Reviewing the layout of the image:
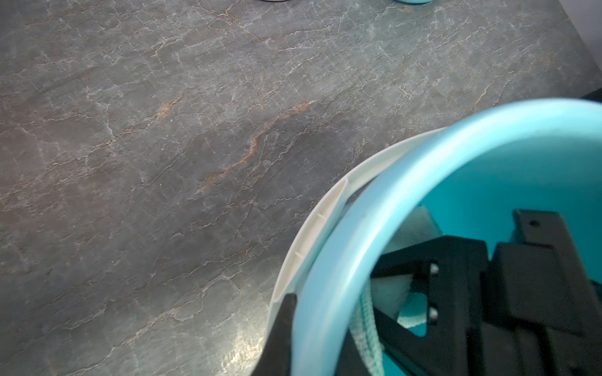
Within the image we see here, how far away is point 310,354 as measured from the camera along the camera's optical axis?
0.194 feet

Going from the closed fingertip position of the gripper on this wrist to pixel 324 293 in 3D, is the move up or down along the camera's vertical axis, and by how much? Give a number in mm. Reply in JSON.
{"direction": "up", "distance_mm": 21}

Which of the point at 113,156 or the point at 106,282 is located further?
the point at 113,156

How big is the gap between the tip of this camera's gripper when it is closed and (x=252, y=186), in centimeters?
17.3

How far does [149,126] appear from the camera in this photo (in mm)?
249

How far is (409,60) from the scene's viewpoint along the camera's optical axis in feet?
1.03

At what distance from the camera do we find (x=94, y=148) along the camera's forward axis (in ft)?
0.78

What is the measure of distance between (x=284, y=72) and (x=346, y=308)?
0.28 meters

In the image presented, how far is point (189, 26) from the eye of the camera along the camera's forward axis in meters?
0.28

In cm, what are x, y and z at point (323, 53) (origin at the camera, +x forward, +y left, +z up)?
(29.6, -2.7, 17.3)

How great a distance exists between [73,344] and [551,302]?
1.147 feet

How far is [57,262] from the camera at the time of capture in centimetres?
21.3

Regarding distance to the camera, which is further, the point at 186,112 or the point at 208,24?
the point at 208,24

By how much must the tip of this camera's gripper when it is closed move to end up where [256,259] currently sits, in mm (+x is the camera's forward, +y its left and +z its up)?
(141, 53, -27)

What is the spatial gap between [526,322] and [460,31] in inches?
16.48

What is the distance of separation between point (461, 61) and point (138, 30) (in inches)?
18.03

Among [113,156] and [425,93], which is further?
[425,93]

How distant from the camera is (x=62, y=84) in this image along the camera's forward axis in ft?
0.81

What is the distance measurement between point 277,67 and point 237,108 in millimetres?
76

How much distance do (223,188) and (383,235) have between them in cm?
21.8

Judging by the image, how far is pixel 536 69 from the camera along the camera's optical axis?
13.50 inches

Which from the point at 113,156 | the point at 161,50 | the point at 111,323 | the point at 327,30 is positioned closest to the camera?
the point at 111,323

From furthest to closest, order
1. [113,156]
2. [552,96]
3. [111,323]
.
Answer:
[552,96] → [113,156] → [111,323]

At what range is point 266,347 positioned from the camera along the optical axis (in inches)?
2.64

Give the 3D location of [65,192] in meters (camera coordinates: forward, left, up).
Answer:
(0.225, 0.255, -0.007)

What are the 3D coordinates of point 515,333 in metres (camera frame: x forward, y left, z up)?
(0.071, -0.072, -0.047)

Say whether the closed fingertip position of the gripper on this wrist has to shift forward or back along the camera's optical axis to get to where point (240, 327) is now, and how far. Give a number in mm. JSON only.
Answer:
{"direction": "forward", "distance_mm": 127}
